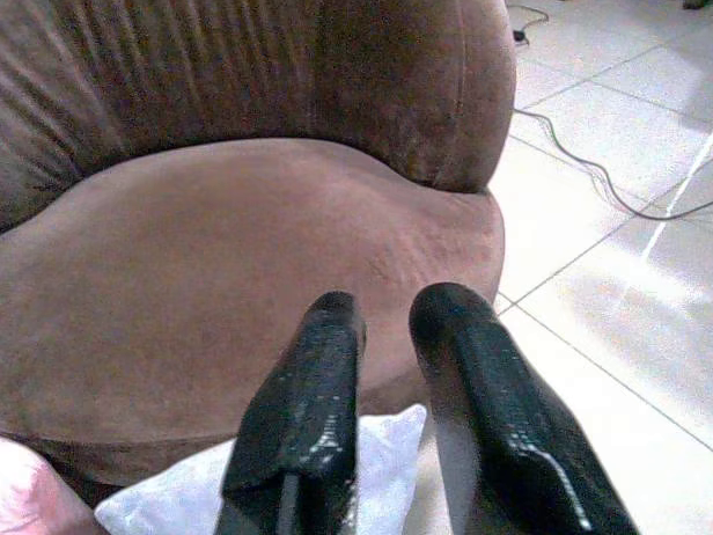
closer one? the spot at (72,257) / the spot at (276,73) the spot at (72,257)
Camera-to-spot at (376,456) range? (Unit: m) roughly 0.416m
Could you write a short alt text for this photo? A black two-fingered gripper reaches toward a plush brown sofa in a room with a light tiled floor.
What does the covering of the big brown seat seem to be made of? It seems to be made of a soft, velvety or suede-like fabric.
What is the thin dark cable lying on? The cable is lying on the pale tiled floor.
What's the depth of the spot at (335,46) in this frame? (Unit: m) roughly 0.695m
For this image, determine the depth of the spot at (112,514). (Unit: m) roughly 0.369m
